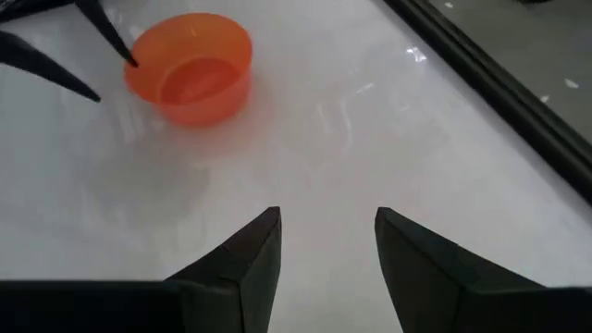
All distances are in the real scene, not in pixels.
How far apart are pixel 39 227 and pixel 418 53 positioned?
413mm

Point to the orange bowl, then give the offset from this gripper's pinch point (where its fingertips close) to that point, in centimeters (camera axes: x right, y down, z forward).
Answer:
(200, 83), offset (-11.7, -11.0, 21.5)

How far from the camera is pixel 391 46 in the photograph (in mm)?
345

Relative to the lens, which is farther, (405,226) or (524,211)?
(524,211)

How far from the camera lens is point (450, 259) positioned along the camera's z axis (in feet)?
0.22

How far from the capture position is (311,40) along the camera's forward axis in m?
0.35

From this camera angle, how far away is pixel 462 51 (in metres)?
0.33

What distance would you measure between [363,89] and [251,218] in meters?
0.18

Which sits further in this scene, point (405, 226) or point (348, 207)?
point (348, 207)

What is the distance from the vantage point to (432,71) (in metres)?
0.33

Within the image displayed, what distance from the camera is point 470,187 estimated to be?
265 millimetres

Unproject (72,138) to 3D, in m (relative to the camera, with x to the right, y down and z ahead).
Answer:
(-0.226, -0.029, 0.297)

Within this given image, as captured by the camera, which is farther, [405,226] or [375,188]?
[375,188]

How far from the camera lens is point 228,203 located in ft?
0.86

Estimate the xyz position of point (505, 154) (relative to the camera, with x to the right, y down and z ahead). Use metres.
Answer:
(0.195, -0.013, 0.279)

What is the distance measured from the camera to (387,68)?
330 millimetres

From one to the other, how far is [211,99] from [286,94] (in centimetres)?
8.3

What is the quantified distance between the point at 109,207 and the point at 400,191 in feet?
0.85
